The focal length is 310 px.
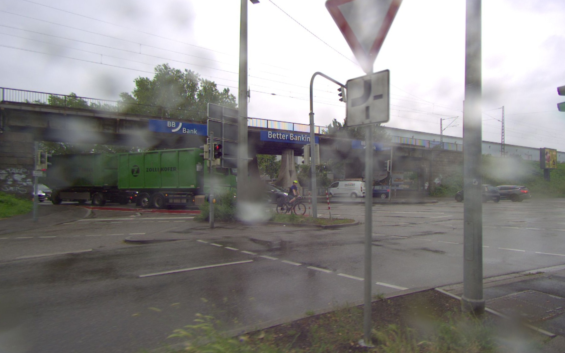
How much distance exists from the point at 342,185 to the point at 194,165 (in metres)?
19.8

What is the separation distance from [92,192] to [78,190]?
153cm

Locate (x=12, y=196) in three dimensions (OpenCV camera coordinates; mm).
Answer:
(-14894, 1063, 17522)

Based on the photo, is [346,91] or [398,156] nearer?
[346,91]

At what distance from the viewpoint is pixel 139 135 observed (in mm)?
26746

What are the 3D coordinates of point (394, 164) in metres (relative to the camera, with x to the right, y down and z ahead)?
(15.68, -1.57, 43.51)

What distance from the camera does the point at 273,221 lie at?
12.5 metres

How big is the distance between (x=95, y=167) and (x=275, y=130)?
1510 cm

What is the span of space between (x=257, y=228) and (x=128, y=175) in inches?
603

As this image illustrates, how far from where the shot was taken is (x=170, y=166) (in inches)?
806

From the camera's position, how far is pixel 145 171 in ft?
70.2

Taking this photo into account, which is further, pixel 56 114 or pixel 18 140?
pixel 56 114

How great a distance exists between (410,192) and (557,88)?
1551 inches

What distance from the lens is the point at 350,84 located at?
9.02 ft

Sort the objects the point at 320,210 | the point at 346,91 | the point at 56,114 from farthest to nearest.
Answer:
the point at 56,114 → the point at 320,210 → the point at 346,91

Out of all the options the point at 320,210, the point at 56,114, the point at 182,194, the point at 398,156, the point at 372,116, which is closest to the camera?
the point at 372,116

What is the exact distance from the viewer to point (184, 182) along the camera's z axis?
65.8 ft

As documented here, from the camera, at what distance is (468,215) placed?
128 inches

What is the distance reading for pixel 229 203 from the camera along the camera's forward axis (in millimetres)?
13799

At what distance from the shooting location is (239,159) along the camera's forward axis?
13876 millimetres

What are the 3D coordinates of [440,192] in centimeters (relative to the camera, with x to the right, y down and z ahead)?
(2100, 197, 4100)

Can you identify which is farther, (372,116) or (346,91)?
(346,91)

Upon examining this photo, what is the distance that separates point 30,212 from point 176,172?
25.7ft
